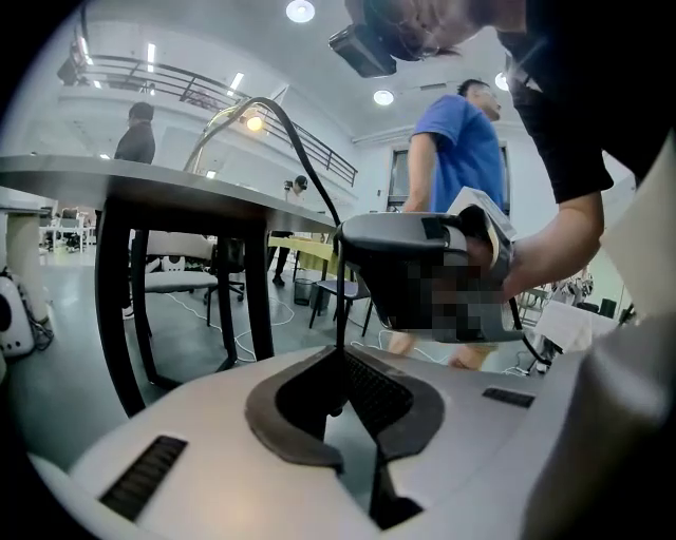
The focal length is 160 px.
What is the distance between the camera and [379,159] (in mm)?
4567

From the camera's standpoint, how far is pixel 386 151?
441.3cm

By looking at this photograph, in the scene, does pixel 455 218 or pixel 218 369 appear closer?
pixel 455 218

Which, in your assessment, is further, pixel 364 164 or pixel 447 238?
pixel 364 164

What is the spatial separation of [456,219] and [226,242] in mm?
766

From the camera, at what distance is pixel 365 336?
1.320 meters

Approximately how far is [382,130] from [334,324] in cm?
589.9

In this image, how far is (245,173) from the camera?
10.720 ft

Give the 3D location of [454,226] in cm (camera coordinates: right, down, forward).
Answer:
(10.4, -3.9, 12.1)

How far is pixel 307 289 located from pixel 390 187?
4.293m

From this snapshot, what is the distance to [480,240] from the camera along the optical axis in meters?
0.115

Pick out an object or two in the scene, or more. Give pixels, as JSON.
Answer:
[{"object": "worktop", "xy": [160, 180]}, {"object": "lamp", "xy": [254, 124]}, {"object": "thin black cable", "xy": [324, 196]}]

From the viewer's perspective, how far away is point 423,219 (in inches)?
4.42

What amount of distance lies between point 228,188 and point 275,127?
14.449 feet

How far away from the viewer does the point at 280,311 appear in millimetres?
1545

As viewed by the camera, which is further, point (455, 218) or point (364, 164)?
point (364, 164)

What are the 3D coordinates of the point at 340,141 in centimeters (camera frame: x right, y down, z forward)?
(8.8, -416.5, 438.5)

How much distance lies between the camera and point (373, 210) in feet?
15.548
